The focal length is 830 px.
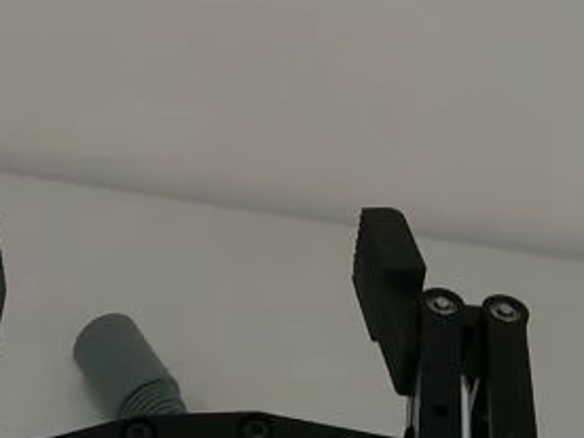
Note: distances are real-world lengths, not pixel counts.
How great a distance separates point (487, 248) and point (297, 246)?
3.78 inches

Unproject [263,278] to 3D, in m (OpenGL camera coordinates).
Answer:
(-0.014, -0.026, -0.383)

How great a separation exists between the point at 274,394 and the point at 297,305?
0.053m

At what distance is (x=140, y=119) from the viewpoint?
1.393 ft

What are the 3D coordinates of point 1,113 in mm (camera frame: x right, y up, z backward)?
(-156, 56, -428)

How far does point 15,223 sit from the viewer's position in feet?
1.259

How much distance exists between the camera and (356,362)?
1.153 feet

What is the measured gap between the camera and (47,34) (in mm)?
401

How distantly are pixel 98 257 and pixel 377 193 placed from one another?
0.488 feet

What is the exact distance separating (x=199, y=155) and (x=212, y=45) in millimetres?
63

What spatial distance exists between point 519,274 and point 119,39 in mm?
221

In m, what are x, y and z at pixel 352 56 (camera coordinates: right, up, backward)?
(0.028, 0.077, -0.396)

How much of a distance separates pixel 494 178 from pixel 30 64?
0.786ft

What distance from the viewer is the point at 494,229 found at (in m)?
0.446

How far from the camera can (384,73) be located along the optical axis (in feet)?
1.312

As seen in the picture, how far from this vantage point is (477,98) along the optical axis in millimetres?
405

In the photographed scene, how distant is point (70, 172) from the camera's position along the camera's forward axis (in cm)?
44.5

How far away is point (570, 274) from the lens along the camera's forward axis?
42.1cm
